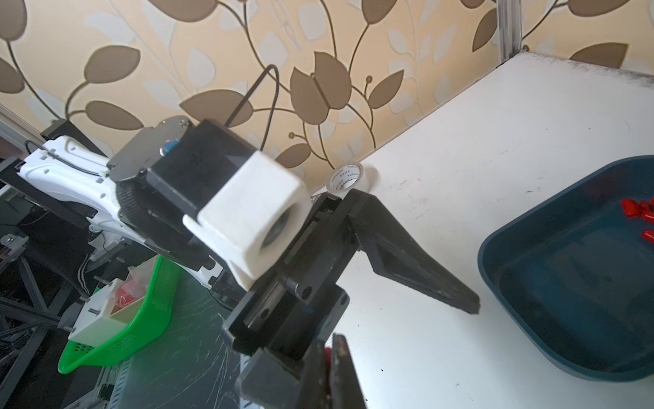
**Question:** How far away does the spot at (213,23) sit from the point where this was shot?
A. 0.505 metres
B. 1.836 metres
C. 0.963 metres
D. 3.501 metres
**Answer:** A.

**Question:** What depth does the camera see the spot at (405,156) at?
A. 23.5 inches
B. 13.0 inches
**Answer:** A.

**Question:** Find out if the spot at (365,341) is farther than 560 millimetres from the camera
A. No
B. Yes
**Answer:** A.

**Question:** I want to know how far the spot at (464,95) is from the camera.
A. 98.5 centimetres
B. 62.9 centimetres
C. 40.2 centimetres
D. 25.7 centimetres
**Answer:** B.

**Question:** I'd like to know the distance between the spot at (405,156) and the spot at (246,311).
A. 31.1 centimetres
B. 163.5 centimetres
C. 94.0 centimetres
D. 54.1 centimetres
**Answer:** D.

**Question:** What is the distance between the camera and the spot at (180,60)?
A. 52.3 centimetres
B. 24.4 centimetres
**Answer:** A.

